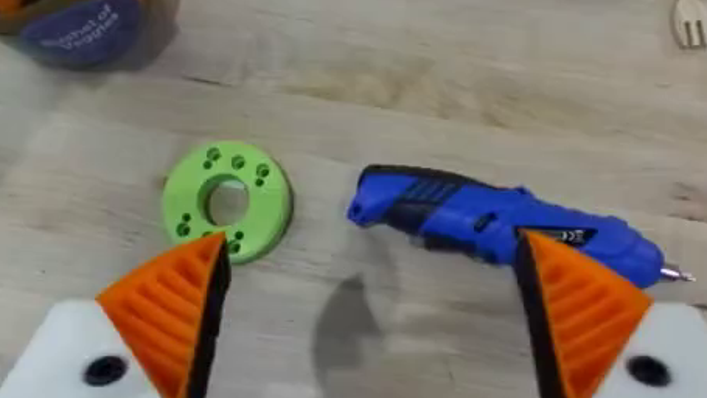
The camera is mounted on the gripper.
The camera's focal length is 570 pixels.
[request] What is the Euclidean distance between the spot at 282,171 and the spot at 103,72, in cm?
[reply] 17.0 centimeters
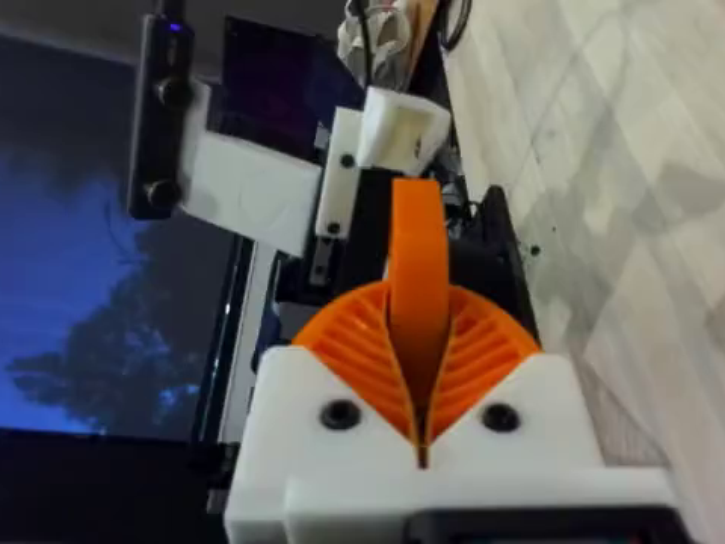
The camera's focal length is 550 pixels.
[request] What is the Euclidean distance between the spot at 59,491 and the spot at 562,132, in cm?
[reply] 176.6 centimeters
